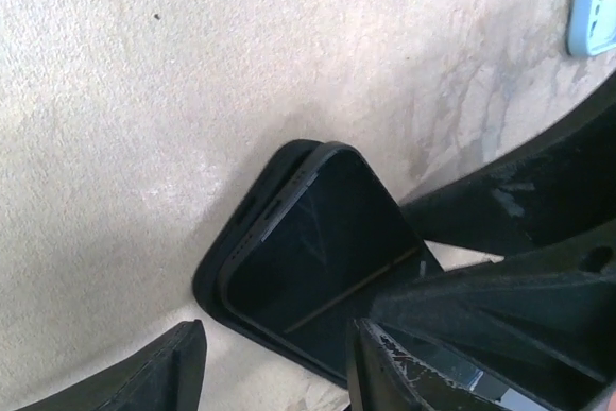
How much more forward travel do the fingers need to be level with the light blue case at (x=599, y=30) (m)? The light blue case at (x=599, y=30) is 0.219 meters ahead.
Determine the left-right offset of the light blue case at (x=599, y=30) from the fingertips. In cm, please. Around 20.0 centimeters right.
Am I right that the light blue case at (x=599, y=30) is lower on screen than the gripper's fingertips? No.
